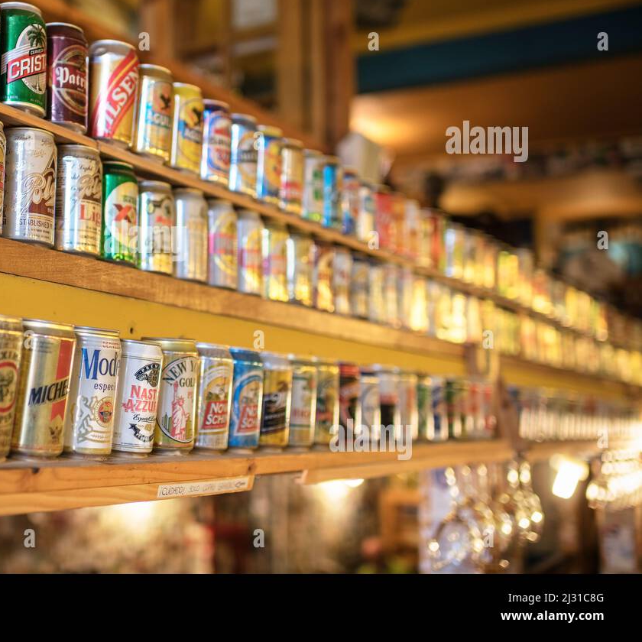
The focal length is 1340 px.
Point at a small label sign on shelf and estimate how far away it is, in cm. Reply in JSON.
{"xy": [205, 487], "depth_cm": 136.3}
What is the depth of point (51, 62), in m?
1.32
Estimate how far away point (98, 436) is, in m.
1.26
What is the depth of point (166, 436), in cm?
136.3
